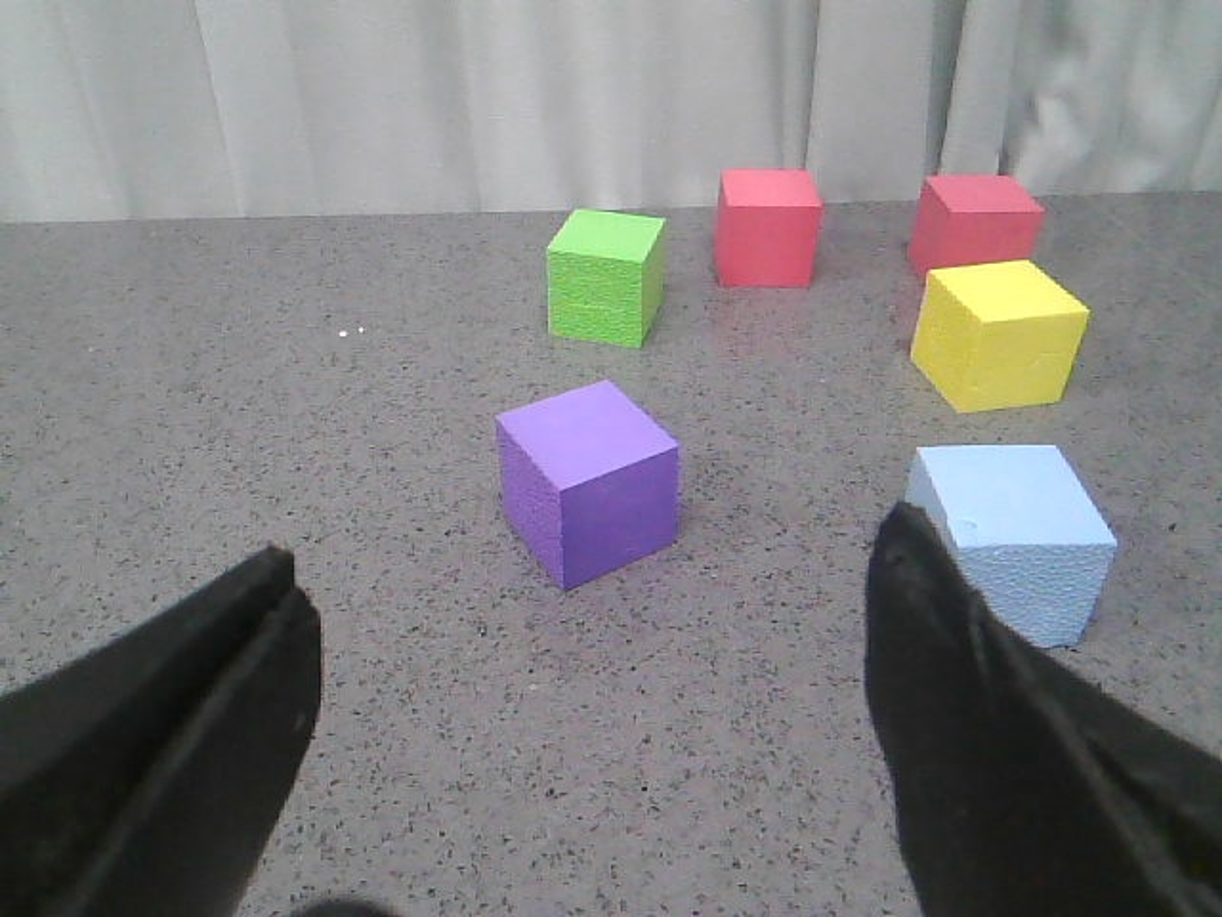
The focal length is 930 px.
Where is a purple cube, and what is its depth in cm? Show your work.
Position in the image: (587, 459)
Edge pixels: (563, 393), (620, 563)
Apparent span = √((620 - 563)² + (563 - 393)²) = 179 px
Physical span ≈ 8.1 cm
Depth = focal length · physical span / apparent span = 930 · 8.1 / 179 = 42.1 cm
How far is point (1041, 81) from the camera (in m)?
0.73
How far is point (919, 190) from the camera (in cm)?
75.8
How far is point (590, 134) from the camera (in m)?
0.71
